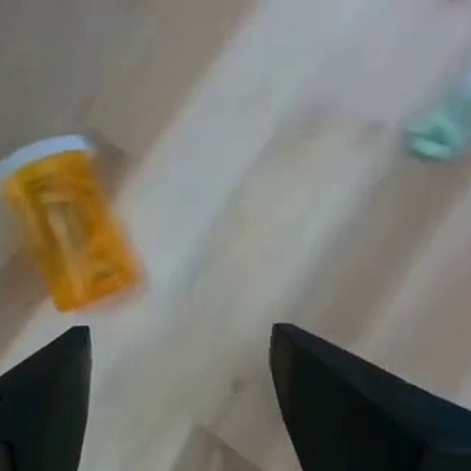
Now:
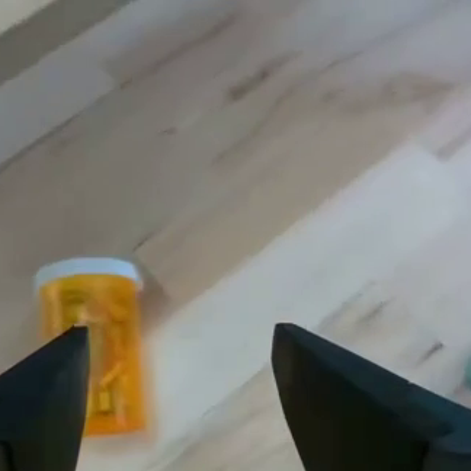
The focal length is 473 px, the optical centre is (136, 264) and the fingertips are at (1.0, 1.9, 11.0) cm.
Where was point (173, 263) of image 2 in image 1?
[120, 123]
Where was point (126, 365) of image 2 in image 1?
[104, 230]
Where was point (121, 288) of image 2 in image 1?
[76, 162]
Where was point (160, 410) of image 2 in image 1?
[147, 260]
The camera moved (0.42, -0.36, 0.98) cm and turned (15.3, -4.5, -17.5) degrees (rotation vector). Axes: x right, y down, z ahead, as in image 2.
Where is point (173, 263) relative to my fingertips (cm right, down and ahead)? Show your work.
Match in image 1: (120, 123)
Lens distortion: small
Without the rotation = (120, 123) rotated by (-15.3, 4.5, 17.5) degrees = (179, 258)
Disparity in x = 179 - 173 = 6 px, too small to triangulate
Depth by eye ≈ 23.2 cm
Right of the camera = (x - centre x) · depth / focal length = (173 - 136) · 23.2 / 473 = 1.8 cm
Down from the camera = (y - centre y) · depth / focal length = (263 - 264) · 23.2 / 473 = 0.0 cm
Offset = (right, down, depth) - fingertips = (1.8, 0.0, 23.2) - (1.0, 1.9, 11.0) = (0.8, -1.9, 12.2) cm
Between the fingers? no
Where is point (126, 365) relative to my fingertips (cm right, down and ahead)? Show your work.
Match in image 1: (104, 230)
Lens distortion: small, but the parallax is too slight for a reliable depth
Depth by eye ≈ 20.2 cm
Right of the camera = (x - centre x) · depth / focal length = (126 - 136) · 20.2 / 473 = -0.4 cm
Down from the camera = (y - centre y) · depth / focal length = (365 - 264) · 20.2 / 473 = 4.3 cm
Offset = (right, down, depth) - fingertips = (-0.4, 4.3, 20.2) - (1.0, 1.9, 11.0) = (-1.4, 2.4, 9.2) cm
Between the fingers? no
